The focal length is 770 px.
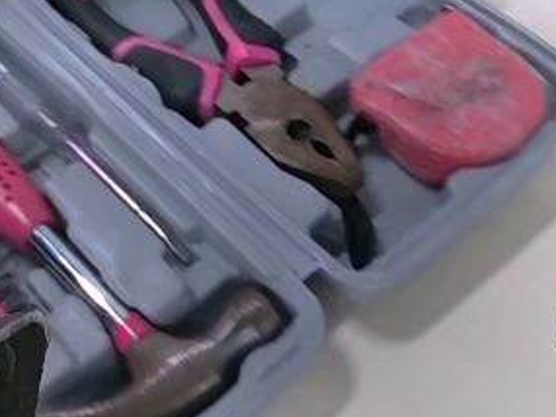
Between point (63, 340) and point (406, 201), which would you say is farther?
point (406, 201)

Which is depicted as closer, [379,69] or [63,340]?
[63,340]

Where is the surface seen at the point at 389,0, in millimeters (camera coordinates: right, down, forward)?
(42, -78, 300)

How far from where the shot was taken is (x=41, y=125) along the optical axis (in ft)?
0.876

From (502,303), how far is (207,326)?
0.091m

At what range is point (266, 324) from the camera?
218mm

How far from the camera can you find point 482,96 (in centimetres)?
25.7

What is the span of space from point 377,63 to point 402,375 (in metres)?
0.109

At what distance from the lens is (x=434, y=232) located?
23.6cm

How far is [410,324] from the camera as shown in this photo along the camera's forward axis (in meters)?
0.232

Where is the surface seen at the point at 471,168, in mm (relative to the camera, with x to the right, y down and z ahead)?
(61, -12, 249)

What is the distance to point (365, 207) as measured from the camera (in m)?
0.249

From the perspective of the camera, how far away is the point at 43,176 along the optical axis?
10.12 inches

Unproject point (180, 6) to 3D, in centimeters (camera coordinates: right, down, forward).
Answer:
(-3.8, -7.7, 29.8)

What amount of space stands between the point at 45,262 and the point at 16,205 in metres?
0.021

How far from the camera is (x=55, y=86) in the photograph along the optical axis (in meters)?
0.271

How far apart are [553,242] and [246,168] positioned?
101 mm

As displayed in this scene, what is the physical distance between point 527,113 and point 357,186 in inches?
2.35

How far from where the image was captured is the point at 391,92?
0.261m

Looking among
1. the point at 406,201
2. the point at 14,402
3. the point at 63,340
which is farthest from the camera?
the point at 406,201

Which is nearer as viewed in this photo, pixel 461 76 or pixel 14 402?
pixel 14 402

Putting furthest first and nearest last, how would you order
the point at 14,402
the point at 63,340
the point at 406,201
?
the point at 406,201, the point at 63,340, the point at 14,402

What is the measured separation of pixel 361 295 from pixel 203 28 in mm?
126
